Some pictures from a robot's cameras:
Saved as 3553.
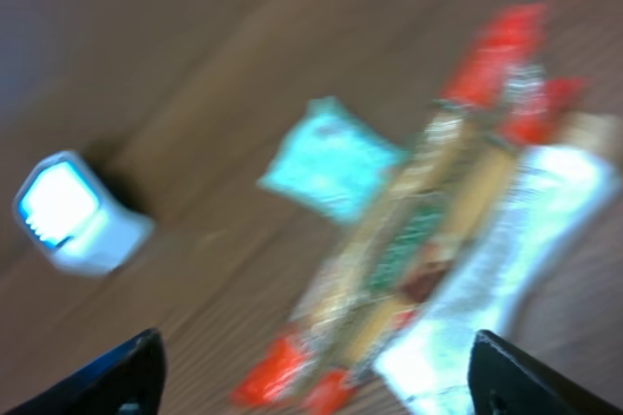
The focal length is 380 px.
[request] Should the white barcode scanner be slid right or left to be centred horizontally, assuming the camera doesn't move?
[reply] right
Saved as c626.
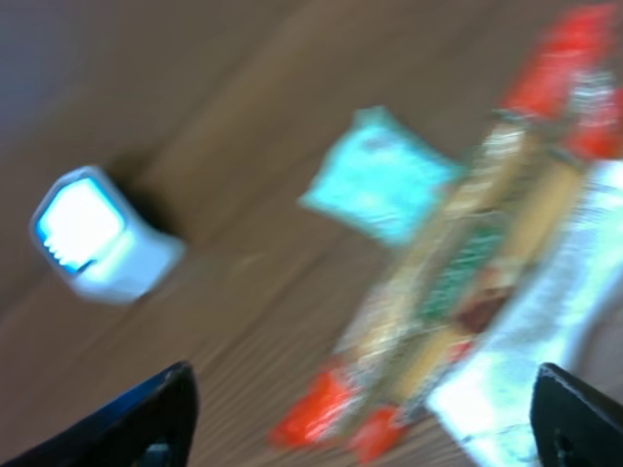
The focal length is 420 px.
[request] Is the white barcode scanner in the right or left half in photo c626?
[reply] left
